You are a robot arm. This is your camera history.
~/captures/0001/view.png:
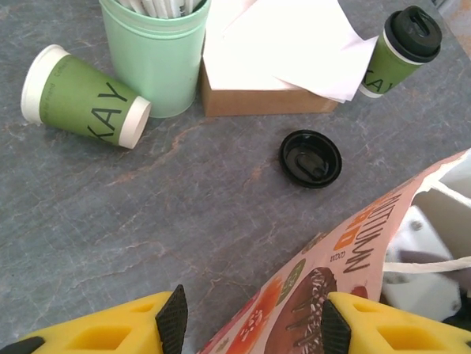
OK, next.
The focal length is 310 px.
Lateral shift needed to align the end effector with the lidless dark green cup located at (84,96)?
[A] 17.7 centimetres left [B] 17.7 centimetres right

A

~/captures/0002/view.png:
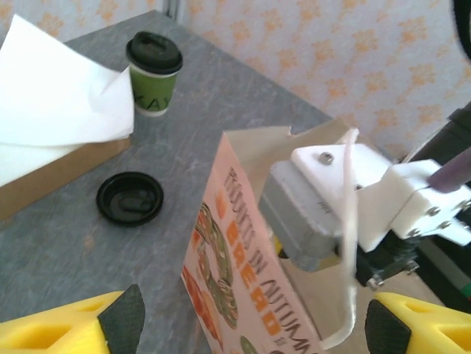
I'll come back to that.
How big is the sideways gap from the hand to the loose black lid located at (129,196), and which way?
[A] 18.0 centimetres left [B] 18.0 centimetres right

A

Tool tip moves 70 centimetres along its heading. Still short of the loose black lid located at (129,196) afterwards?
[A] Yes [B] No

B

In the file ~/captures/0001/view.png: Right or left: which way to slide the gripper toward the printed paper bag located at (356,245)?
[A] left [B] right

B

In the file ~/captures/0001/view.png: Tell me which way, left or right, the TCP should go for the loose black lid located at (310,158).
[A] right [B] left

A

